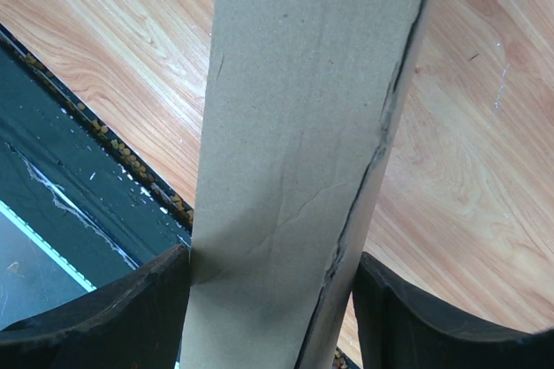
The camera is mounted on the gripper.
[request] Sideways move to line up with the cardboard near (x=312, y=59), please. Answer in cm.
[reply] Right by 1.3 cm
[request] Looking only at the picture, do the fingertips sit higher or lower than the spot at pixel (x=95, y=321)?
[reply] Higher
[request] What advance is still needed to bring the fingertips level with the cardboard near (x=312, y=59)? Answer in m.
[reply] 0.019 m
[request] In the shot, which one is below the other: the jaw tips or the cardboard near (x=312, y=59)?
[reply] The jaw tips
